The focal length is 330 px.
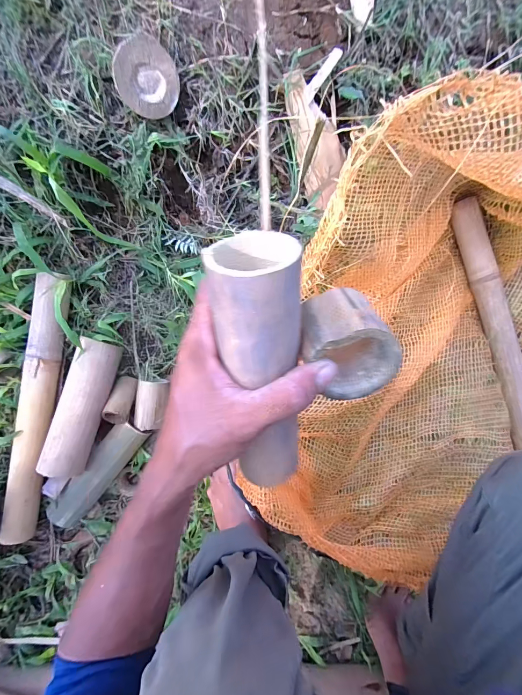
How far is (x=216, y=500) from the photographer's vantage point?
554mm

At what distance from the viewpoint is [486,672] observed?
0.30 metres

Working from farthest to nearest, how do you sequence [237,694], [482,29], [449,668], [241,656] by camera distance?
1. [482,29]
2. [449,668]
3. [241,656]
4. [237,694]

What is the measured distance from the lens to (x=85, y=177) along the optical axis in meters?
0.44

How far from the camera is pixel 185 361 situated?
0.22 meters

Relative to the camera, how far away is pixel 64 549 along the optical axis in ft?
1.80

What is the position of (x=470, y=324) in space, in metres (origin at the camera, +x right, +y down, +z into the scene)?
(0.349, -0.038, 0.542)

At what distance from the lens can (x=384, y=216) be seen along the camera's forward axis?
42.6cm

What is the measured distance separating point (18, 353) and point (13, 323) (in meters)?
0.06

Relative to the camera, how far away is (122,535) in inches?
9.65

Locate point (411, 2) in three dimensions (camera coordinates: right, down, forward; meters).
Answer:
(0.177, -0.405, 0.381)

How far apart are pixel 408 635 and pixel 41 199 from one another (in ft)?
2.44

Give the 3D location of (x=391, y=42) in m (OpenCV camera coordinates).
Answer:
(0.159, -0.371, 0.395)

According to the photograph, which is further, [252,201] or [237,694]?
[252,201]

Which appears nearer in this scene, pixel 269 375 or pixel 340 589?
pixel 269 375

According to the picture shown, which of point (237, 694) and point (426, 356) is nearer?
point (237, 694)

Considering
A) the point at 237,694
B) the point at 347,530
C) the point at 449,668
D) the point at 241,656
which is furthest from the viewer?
the point at 347,530

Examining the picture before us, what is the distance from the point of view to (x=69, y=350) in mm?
514

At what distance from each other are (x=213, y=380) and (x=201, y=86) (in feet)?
1.22

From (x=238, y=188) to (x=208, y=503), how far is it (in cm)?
51.2

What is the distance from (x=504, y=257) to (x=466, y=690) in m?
0.55

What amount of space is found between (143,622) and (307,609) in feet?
1.40

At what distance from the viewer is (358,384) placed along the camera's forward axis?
9.02 inches
